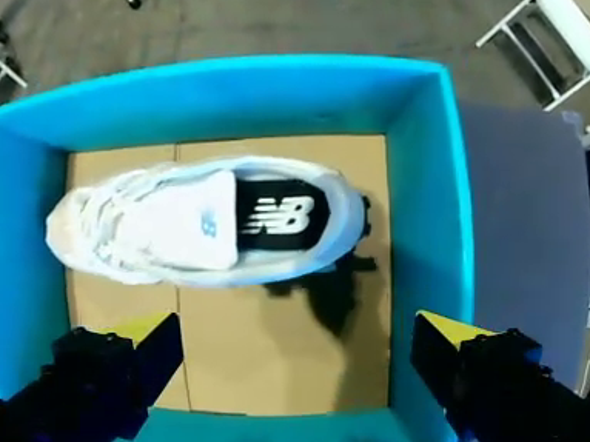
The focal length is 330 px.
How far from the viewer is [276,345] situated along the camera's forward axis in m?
0.30

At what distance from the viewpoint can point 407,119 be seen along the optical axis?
24.1 centimetres

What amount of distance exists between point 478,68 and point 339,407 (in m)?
1.41

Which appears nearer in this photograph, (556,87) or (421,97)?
(421,97)

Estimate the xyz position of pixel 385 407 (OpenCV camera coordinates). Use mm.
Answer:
(94, 197, 291)

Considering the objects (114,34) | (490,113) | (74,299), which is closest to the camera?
(74,299)

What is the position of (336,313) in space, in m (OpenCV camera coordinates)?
(0.039, 0.089, 0.301)

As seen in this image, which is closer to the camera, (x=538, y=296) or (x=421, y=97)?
(x=421, y=97)

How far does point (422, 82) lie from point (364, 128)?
0.333ft

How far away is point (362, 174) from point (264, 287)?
143 mm

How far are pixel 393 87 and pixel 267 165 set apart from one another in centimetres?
10.4

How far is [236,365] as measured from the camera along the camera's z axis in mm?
297

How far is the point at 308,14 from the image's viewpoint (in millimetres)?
1136

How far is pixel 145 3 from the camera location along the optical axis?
1140 millimetres

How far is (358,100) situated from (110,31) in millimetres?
1493

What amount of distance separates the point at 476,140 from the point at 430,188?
17.1cm

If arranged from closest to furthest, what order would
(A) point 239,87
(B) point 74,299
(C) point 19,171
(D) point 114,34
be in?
(A) point 239,87, (C) point 19,171, (B) point 74,299, (D) point 114,34

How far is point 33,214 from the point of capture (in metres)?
0.25

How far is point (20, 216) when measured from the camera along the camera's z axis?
0.752ft

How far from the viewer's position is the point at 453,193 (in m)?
0.18

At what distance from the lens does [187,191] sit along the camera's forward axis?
0.21m

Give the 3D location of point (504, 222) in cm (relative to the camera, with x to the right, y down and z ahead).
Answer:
(23.8, 0.6, 31.5)
